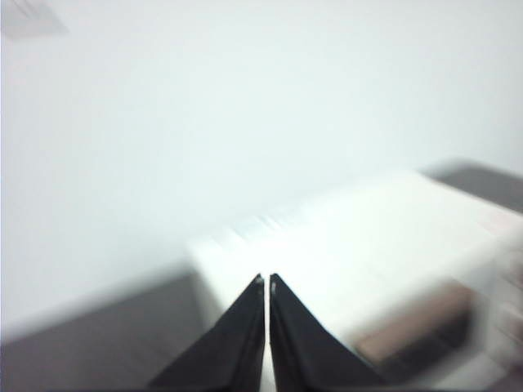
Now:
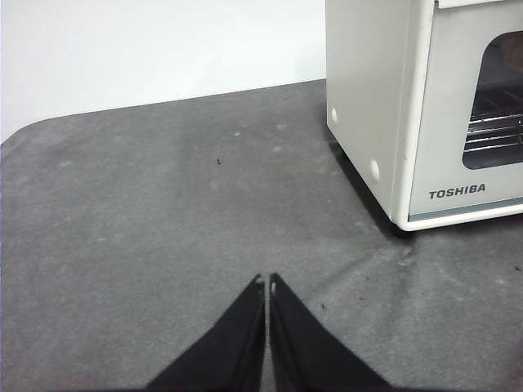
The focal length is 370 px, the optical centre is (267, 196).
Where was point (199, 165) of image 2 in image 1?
out of view
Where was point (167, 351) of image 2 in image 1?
out of view
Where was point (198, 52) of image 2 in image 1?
[81, 268]
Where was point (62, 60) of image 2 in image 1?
out of view
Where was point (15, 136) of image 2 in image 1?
out of view
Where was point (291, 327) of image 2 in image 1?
on the gripper
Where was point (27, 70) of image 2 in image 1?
out of view
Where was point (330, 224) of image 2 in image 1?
out of view
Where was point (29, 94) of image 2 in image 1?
out of view
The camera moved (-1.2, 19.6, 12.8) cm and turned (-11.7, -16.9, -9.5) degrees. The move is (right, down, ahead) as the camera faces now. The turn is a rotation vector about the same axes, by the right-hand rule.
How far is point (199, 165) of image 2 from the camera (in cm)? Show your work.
In image 1: out of view, so can't triangulate
Depth: about 46.5 cm
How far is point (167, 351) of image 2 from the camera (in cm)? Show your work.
In image 1: out of view, so can't triangulate
Depth: about 24.5 cm
